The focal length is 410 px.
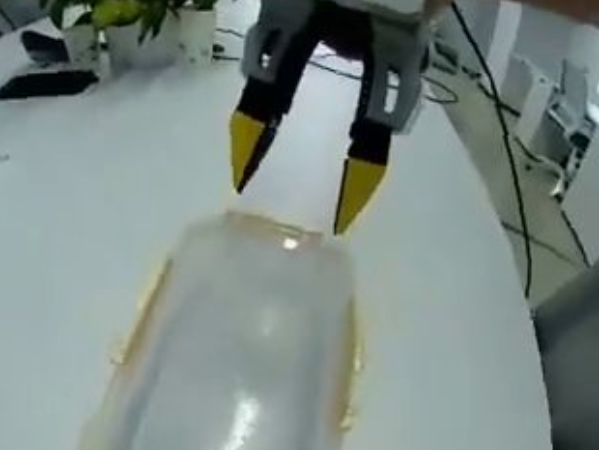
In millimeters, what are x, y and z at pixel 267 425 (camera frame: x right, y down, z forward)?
(-15, 120, 225)

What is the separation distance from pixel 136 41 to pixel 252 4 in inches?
37.60

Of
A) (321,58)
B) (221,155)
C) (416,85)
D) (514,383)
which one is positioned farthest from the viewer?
(321,58)

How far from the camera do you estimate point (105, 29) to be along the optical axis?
0.606 m

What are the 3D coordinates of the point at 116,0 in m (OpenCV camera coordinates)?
(-0.233, -0.359, 0.513)

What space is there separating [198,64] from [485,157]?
2877 millimetres

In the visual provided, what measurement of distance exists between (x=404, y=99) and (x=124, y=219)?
25.7 centimetres

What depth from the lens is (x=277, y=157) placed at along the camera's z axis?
1.549ft

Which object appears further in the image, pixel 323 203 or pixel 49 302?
pixel 323 203

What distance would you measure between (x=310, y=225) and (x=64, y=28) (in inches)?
23.91

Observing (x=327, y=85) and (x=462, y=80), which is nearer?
(x=327, y=85)

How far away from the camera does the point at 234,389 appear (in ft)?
0.786

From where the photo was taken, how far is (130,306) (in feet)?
0.885

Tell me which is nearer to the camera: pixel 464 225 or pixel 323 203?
pixel 323 203

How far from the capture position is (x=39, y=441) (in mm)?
177

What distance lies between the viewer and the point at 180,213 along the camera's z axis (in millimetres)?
360

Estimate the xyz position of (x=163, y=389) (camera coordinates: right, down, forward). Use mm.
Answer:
(-82, 101, 227)

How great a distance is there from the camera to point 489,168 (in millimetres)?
2861

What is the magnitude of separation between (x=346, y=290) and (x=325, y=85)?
1.620 ft

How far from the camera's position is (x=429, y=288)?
35.8cm

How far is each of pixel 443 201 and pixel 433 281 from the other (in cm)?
15.3

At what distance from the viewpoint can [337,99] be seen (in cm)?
67.2

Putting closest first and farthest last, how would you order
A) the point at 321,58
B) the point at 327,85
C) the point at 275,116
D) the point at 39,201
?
the point at 275,116, the point at 39,201, the point at 327,85, the point at 321,58
